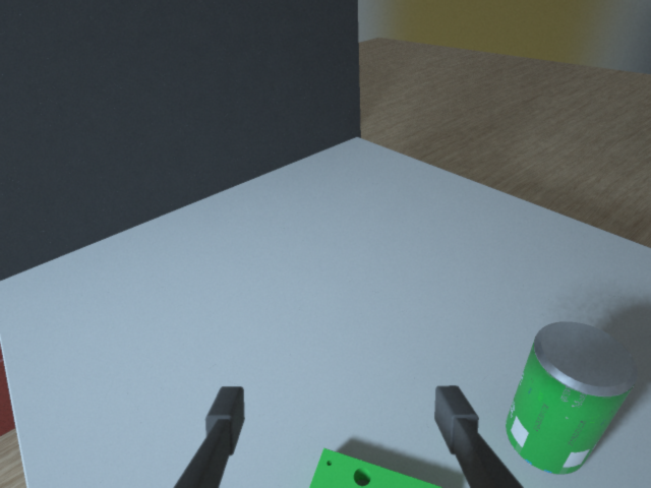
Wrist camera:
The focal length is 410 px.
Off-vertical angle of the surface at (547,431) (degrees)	0
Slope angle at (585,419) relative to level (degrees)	90
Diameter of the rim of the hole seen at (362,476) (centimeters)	1.4
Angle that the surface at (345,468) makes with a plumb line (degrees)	90
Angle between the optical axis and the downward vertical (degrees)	53
